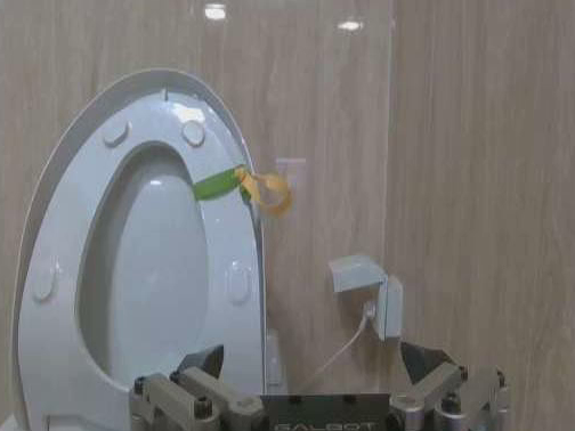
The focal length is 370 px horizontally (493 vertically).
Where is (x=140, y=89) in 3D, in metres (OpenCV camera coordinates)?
(-0.256, -0.165, 0.658)

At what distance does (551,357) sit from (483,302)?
0.128m

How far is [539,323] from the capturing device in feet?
1.269

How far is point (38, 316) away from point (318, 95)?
0.679 m

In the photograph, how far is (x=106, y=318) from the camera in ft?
2.015

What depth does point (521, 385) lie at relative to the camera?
1.344 feet

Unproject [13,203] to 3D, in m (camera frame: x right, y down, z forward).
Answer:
(-0.649, -0.020, 0.886)

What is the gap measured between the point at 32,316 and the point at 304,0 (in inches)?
29.94

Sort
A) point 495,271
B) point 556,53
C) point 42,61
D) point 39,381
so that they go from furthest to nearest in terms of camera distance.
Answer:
point 42,61 → point 39,381 → point 495,271 → point 556,53

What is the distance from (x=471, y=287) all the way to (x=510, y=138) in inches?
6.66

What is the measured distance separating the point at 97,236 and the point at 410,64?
0.668m

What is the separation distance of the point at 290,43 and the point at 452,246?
1.817 ft

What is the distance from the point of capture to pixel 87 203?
59.4 cm

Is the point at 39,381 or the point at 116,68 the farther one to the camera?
the point at 116,68

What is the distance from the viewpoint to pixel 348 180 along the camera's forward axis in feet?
3.062

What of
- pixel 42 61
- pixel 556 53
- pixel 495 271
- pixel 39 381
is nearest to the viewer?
pixel 556 53

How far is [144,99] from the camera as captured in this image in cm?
64.8

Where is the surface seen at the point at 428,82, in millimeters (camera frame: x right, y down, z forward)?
(272, -192, 706)

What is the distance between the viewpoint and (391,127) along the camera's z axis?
90.6 cm

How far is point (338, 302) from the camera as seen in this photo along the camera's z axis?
93.4 centimetres

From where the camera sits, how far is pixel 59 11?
0.888m

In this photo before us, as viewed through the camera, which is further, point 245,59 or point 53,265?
point 245,59

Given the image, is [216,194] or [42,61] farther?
[42,61]
